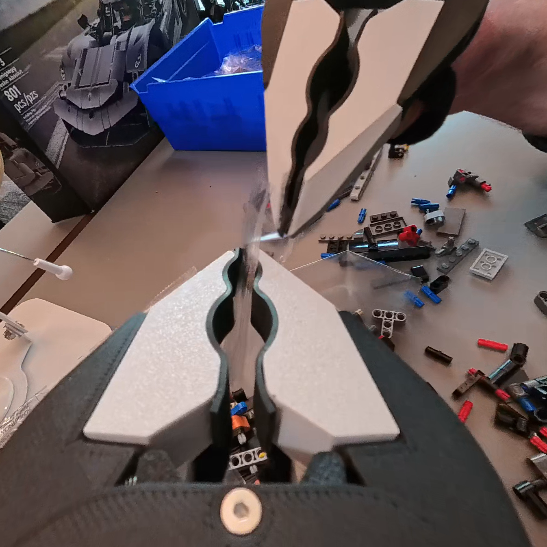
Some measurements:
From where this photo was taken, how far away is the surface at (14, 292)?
0.380 m

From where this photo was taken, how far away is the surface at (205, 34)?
0.528 m

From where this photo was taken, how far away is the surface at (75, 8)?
0.381 m

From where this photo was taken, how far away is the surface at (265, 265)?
0.118 m

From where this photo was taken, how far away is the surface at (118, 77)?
0.447 m

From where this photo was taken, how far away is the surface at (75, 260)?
0.389 m

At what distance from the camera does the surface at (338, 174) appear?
0.138 m

